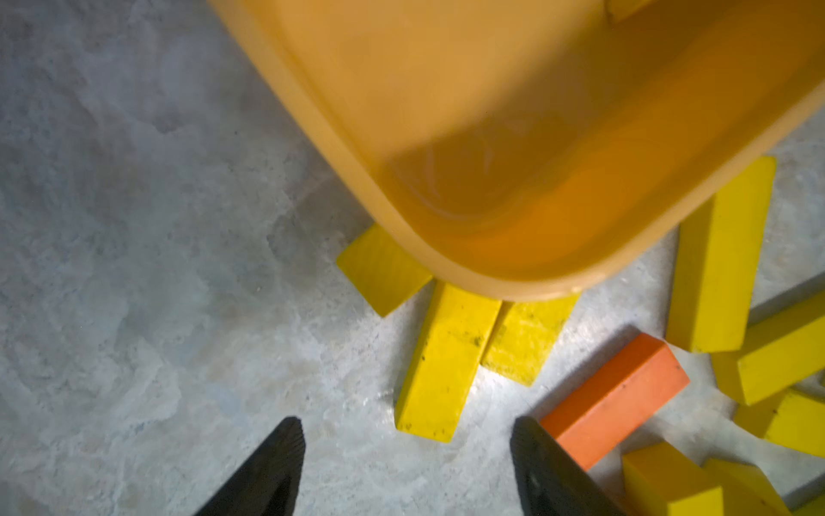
Prompt: How much up-down offset separates the yellow bar at pixel (459, 321) from the TCP's approach line in the tool frame? [meters] Reply in plain English.
Response: Looks like 0.005 m up.

Prompt: left/right distance from the fingertips to the orange block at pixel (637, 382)
[meters] Reply in plain English.
Response: 0.117 m right, approximately.

Prompt: In the gripper frame, what is the left/right and up/down move toward the orange-yellow tub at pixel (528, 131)? [meters] Reply in plain English.
Response: Slide 0.056 m right and 0.078 m up.

